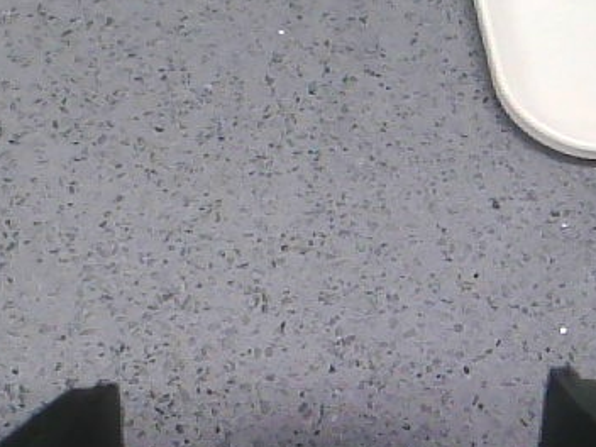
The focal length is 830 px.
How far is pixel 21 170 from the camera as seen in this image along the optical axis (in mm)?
268

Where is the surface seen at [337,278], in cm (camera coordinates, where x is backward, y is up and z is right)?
(-25.7, -1.7, 1.2)

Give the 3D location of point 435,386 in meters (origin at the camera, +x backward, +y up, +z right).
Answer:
(-0.242, -0.048, 0.041)

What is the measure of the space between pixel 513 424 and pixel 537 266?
0.053m

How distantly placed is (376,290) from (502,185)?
60 mm

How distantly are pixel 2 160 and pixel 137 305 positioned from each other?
0.067 meters

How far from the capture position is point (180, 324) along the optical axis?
0.247 metres

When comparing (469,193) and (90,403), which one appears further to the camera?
(469,193)

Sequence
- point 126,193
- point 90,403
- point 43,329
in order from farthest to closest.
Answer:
1. point 126,193
2. point 43,329
3. point 90,403

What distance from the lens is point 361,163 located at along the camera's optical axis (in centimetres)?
27.8

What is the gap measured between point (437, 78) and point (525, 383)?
4.47 inches

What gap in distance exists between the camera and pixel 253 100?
0.941ft

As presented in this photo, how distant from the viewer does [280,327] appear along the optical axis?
248 mm

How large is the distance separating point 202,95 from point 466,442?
14.3cm

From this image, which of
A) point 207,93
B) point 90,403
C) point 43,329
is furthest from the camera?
point 207,93

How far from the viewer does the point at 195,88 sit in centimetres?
28.7

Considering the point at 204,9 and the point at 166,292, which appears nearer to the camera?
the point at 166,292

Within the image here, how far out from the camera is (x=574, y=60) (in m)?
0.304

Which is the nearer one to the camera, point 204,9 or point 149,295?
point 149,295

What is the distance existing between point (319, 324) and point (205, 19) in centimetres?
12.3

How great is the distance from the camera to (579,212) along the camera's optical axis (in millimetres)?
274

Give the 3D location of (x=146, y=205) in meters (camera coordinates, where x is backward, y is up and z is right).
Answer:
(-0.265, 0.006, -0.048)

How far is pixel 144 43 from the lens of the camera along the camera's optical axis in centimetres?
29.5
